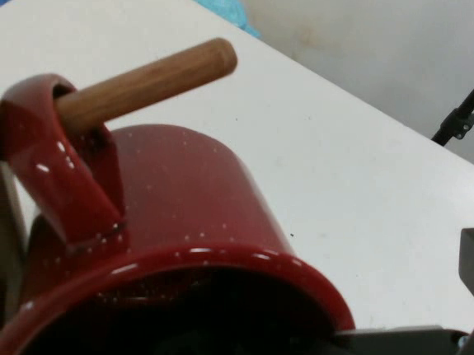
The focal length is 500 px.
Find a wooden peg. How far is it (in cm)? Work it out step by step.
Location: (147, 81)
Endpoints: (61, 118), (234, 51)
Span in the image = sqrt((234 - 61)**2 + (118 - 51)**2) = 186 px
True span ~ 4.5 cm
Distance from the camera = focal length * true span / span in the image = 500 * 4.5 / 186 = 12.1 cm
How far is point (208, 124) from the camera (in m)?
0.483
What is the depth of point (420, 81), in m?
0.988
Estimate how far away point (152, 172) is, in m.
0.148
